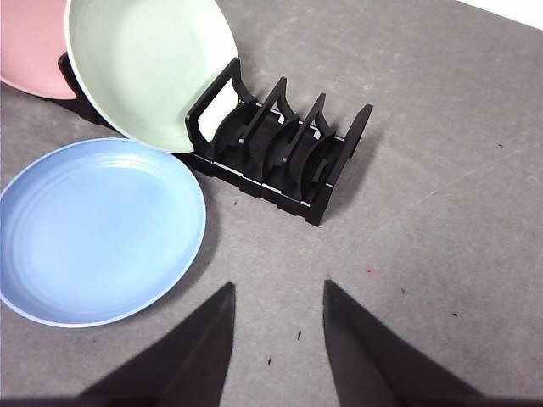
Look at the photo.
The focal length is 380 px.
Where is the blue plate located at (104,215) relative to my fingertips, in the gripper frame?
Left by 17.6cm / down by 8.2cm / forward by 25.4cm
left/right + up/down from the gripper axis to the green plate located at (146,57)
Left by 13.9cm / up by 6.8cm
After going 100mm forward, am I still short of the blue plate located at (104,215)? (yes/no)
Yes
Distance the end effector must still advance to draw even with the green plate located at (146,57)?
32.9cm
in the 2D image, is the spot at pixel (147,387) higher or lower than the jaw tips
Lower
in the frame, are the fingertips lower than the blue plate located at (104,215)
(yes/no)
Yes
